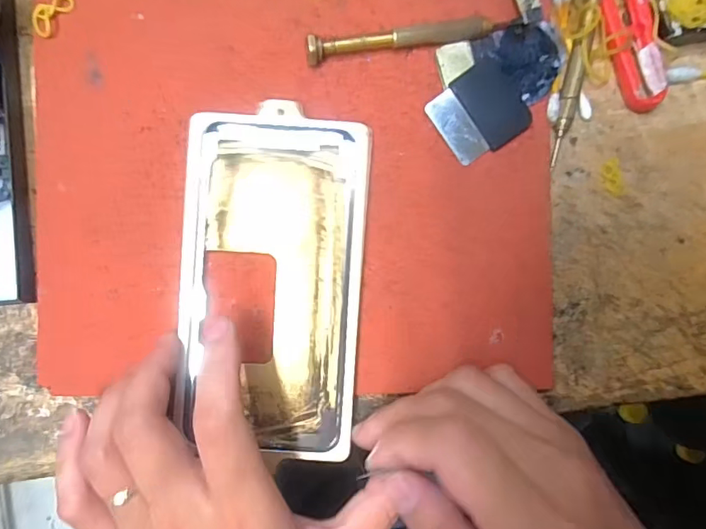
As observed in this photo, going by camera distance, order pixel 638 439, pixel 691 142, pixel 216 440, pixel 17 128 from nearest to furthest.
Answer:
pixel 216 440 < pixel 17 128 < pixel 691 142 < pixel 638 439

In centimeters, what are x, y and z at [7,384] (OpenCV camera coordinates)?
(-17.0, 5.9, 22.3)

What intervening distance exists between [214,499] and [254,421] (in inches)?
1.93

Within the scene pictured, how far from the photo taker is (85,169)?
0.754ft

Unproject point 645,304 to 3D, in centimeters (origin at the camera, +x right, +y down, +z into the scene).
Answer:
(14.7, 2.2, 26.2)

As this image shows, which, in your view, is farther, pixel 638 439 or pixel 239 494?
pixel 638 439

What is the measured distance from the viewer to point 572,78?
0.258 metres

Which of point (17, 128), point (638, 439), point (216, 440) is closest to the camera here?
point (216, 440)

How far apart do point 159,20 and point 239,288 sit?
13.5 cm

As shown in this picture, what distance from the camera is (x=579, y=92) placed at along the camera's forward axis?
0.262 metres

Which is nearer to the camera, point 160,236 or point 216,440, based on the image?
point 216,440

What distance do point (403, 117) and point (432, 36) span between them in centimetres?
3.9

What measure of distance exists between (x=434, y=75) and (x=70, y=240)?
19.4cm

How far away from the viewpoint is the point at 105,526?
18.7 centimetres

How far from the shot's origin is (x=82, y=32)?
23.5 cm

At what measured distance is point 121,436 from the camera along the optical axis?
186 millimetres

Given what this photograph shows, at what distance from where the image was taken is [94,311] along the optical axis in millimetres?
228

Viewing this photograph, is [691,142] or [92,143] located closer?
[92,143]

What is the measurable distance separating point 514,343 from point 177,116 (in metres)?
0.198

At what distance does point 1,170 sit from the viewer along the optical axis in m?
0.222

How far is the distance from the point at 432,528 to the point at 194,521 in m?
0.094

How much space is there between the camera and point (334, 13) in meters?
0.250

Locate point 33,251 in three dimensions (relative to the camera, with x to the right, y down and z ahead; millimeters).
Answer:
(-155, -6, 227)
